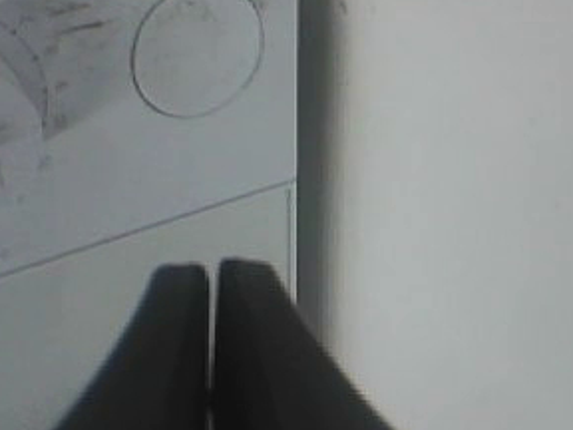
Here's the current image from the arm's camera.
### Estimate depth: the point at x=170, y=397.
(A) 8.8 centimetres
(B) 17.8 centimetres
A

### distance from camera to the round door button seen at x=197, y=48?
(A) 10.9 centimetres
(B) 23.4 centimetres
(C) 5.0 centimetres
B

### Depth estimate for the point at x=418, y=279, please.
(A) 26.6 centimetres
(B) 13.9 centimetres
A

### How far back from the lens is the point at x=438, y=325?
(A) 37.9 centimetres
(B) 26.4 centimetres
B

